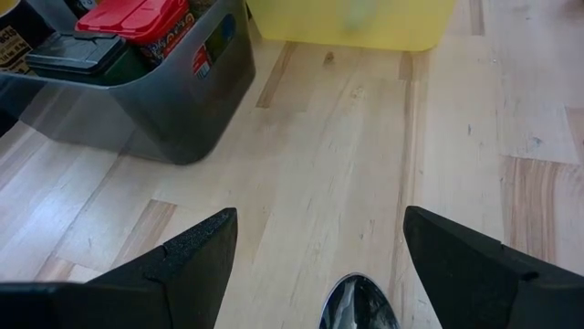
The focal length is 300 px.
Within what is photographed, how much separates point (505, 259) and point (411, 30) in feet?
0.747

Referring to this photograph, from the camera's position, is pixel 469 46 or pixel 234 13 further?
pixel 469 46

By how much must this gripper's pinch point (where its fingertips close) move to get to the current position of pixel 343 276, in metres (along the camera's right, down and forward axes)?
(0.016, 0.039, 0.048)

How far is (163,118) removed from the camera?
18.1 cm

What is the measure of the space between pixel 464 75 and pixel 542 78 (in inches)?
2.07

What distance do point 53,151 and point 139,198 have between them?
0.108 metres

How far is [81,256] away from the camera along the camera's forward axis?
0.612ft

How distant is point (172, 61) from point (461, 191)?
0.184 m

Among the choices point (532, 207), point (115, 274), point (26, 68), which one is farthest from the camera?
point (26, 68)

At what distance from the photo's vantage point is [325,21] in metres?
0.257

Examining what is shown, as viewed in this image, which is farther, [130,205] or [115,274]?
[130,205]

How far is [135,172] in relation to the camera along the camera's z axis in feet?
0.722

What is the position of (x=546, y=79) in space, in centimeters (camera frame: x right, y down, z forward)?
(18.5, -6.6, 21.5)

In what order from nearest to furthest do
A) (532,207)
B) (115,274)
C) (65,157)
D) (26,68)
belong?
(115,274) < (532,207) < (26,68) < (65,157)

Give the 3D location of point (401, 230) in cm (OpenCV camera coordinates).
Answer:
(6.1, 3.6, 16.7)

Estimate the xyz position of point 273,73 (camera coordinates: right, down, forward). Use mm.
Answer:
(-19, -84, 262)

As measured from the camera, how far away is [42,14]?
0.661 ft

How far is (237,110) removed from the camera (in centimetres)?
24.2

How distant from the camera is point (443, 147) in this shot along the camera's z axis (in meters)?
0.195

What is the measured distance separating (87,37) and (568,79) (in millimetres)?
323

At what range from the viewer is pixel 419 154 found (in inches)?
7.64

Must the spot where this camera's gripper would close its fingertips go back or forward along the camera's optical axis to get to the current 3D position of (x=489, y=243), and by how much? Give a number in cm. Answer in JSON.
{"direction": "back", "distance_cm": 3.5}

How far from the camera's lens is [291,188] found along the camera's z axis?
19.4 centimetres

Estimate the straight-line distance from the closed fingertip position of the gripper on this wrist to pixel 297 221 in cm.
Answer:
7.2

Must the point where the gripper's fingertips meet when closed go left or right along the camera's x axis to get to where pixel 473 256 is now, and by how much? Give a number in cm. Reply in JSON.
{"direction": "right", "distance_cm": 3.3}

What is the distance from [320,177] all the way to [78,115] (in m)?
0.167

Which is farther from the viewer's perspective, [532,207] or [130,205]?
[130,205]
